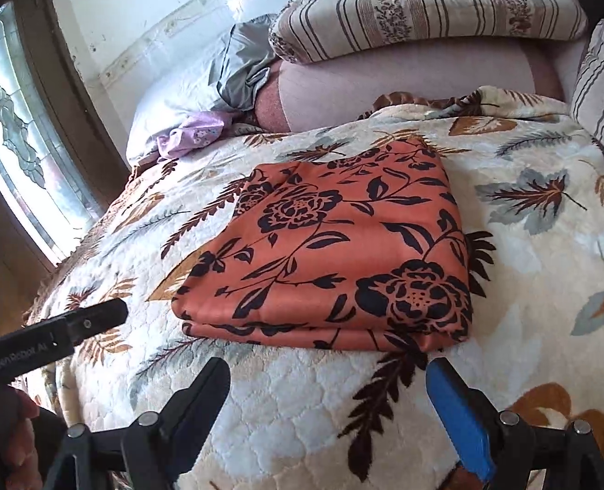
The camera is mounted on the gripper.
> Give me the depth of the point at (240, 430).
The depth is 16.7 cm.
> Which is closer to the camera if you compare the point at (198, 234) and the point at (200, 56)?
The point at (198, 234) is closest.
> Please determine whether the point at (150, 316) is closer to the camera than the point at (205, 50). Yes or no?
Yes.
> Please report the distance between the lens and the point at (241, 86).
It's 67.4 cm away.
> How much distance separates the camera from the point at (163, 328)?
I'd estimate 27.5 cm.
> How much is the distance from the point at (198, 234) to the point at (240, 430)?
~30.9 cm
